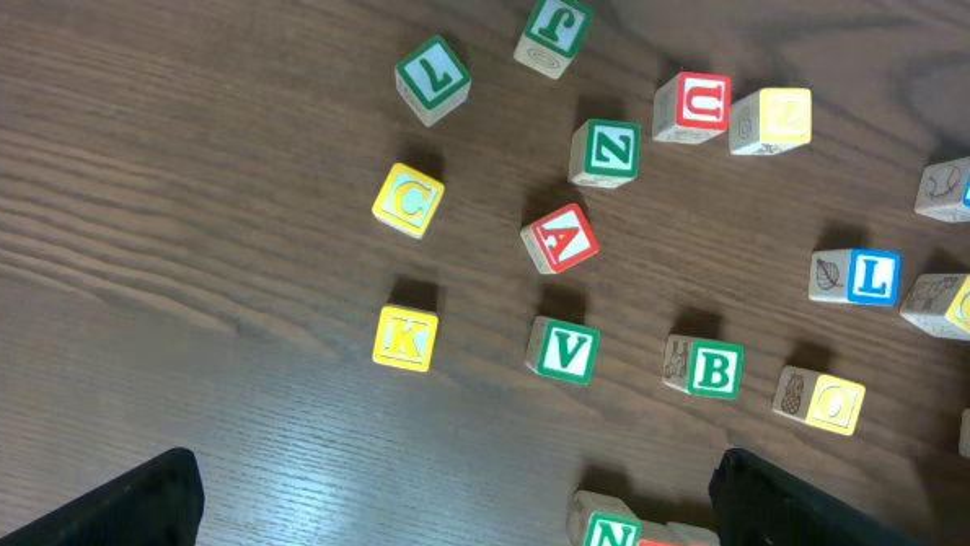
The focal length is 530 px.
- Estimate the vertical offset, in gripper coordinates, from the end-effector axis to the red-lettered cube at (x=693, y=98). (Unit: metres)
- It's 0.042m up.
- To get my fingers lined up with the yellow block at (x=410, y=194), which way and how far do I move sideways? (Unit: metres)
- Maybe 0.022m left.
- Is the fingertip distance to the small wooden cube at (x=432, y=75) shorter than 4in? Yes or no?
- No
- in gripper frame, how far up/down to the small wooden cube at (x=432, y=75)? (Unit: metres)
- Shift 0.053m up.
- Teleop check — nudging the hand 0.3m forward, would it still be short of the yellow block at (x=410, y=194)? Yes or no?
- No
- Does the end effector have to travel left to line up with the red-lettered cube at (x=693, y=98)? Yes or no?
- No
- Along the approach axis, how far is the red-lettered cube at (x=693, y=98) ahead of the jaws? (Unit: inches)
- 9.1in forward.
